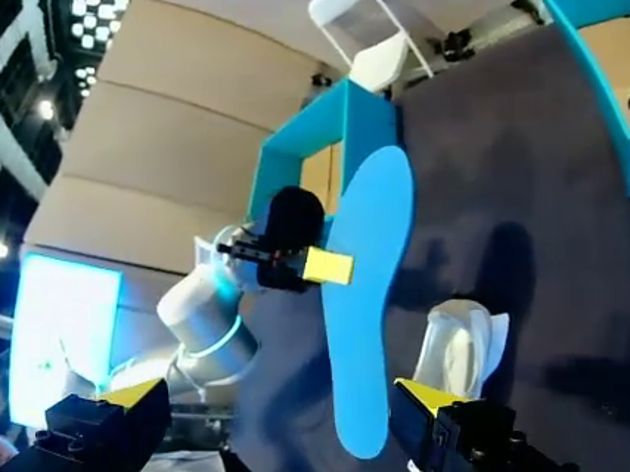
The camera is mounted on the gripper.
<question>Checking: how far is the spot at 220,201 from my camera right now (centimetres)? Leave out the unit.</question>
<answer>237</answer>
<question>The spot at 149,46 is how far from the spot at 78,331 (centimetres)? Leave out the unit.</question>
<answer>217</answer>
<question>What's the depth to the spot at 64,335 (centimetres)? Leave out the unit.</question>
<answer>125</answer>
<question>Is the spot at 149,46 less than 300 centimetres out from the lens? True or false?</question>
<answer>true</answer>
<question>Quick one: depth of the spot at 129,269 (centimetres)? Leave out the unit.</question>
<answer>164</answer>
